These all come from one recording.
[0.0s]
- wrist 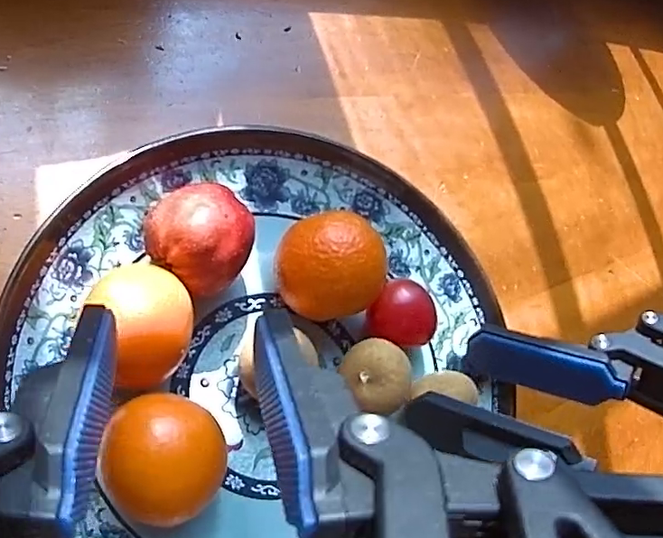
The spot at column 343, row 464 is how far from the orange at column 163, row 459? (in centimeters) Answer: 6.4
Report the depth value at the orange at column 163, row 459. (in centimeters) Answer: 12.8
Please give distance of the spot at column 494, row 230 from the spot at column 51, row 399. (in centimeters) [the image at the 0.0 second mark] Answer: 21.0
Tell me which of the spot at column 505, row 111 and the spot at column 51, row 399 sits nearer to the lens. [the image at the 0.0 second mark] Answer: spot at column 51, row 399
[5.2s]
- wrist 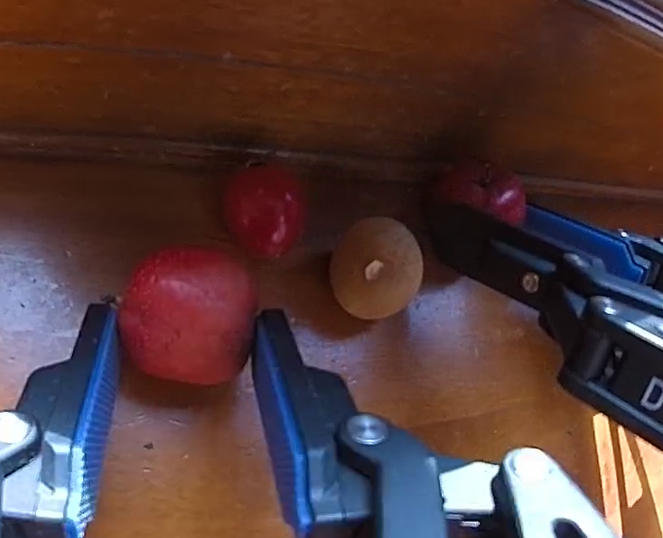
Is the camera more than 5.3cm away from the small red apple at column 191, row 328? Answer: yes
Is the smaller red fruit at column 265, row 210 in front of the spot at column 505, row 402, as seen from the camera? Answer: yes
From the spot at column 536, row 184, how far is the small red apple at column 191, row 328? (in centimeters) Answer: 16.1
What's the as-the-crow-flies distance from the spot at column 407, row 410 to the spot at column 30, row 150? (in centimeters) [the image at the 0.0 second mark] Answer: 15.4
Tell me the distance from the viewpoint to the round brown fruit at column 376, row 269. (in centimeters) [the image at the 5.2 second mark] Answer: 15.0
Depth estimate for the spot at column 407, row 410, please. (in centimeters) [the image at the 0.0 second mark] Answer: 16.8
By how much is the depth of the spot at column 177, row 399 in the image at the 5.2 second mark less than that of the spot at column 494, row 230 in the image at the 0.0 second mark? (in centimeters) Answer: 11.6
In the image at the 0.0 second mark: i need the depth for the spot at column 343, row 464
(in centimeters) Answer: 8.3
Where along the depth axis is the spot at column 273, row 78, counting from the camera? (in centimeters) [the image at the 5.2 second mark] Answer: 13.3
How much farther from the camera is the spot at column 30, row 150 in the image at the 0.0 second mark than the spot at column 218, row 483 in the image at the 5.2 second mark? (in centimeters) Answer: 3.8
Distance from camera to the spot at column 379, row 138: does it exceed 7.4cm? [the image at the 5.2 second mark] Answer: yes
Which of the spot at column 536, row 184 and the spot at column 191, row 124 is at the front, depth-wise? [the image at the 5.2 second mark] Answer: spot at column 191, row 124
